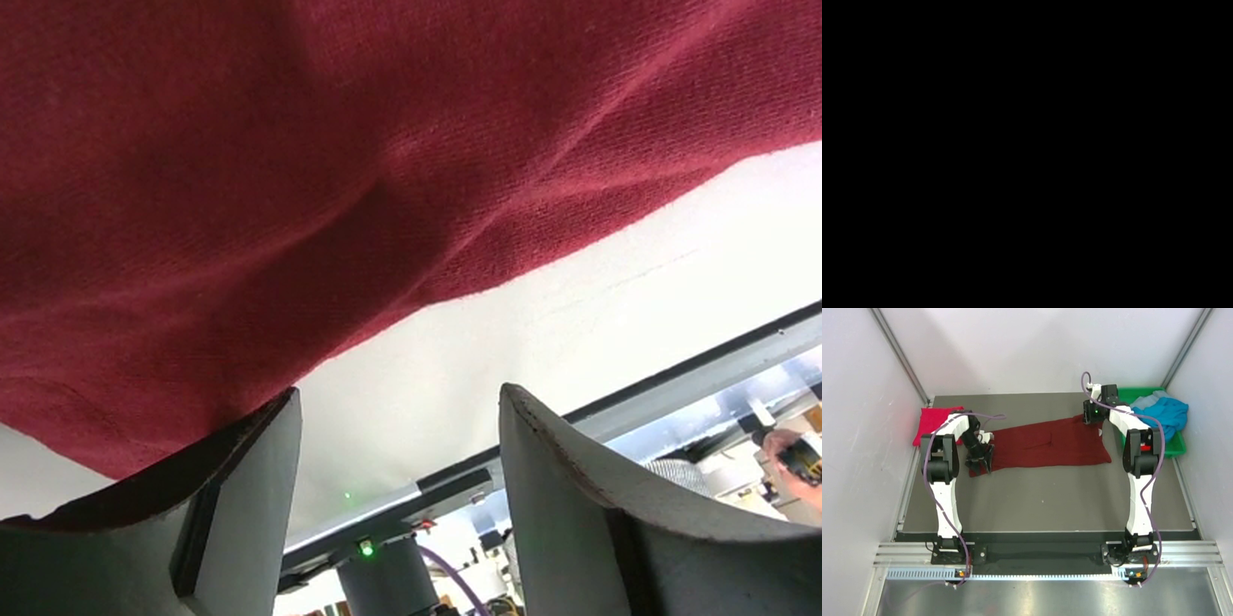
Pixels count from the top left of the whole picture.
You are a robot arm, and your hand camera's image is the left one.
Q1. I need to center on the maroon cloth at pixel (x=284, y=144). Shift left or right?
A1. Left.

